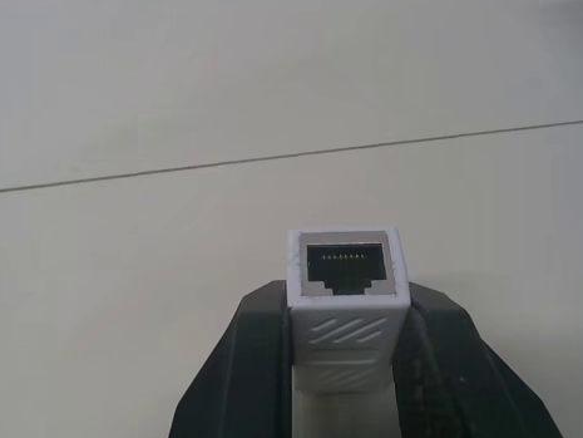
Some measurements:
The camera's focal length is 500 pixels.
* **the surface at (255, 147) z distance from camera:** 0.170m
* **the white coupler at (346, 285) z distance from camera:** 0.084m
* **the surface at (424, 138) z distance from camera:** 0.169m
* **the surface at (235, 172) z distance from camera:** 0.162m
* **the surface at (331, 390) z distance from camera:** 0.097m
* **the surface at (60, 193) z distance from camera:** 0.159m
